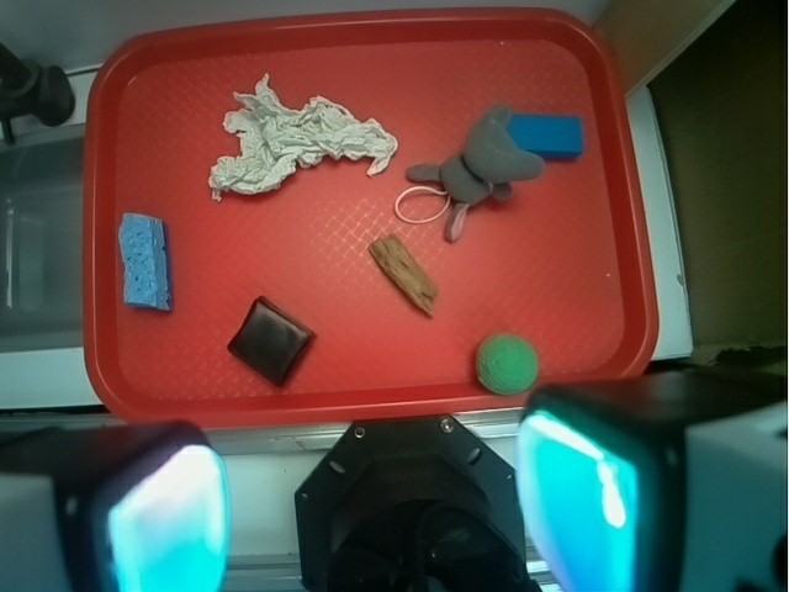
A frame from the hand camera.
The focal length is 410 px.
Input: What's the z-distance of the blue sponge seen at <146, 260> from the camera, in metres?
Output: approx. 0.27 m
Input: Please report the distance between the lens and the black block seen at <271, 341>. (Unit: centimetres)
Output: approx. 27 cm
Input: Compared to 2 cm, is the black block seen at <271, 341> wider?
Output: yes
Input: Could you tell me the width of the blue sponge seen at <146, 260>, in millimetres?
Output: approx. 31 mm
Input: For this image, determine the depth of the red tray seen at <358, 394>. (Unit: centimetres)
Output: approx. 28 cm
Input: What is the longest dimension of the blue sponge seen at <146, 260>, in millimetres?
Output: approx. 64 mm
